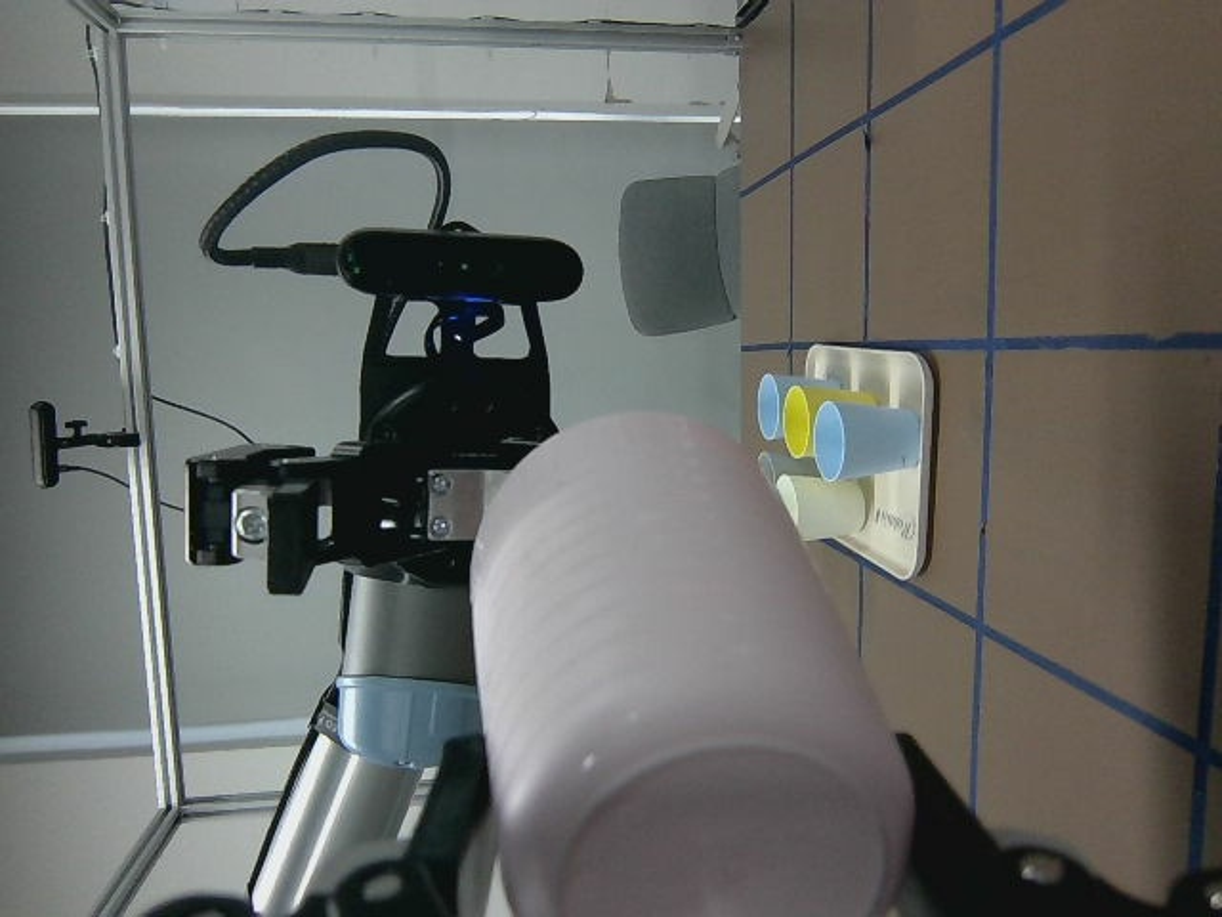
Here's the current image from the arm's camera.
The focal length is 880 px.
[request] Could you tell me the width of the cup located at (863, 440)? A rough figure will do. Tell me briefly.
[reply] The real width of the cup located at (863, 440) is roughly 7 cm.
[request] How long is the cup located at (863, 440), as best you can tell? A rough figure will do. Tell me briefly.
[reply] Physically, the cup located at (863, 440) is about 10 cm in length.
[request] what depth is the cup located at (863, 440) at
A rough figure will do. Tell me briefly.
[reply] The z-distance from the camera to the cup located at (863, 440) is 82 cm.
